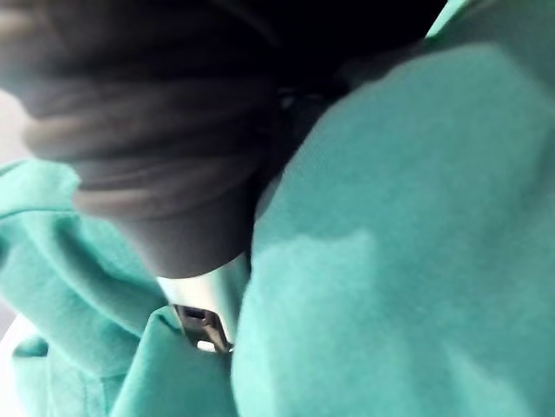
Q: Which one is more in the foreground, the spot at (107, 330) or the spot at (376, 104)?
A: spot at (376, 104)
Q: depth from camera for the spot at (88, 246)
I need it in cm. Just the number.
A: 8.2
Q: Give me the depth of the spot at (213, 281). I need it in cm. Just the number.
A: 6.5
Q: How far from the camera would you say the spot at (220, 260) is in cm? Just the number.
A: 6.3
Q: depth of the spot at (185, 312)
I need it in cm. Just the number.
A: 7.2
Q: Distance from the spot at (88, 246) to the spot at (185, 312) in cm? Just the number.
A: 3.9
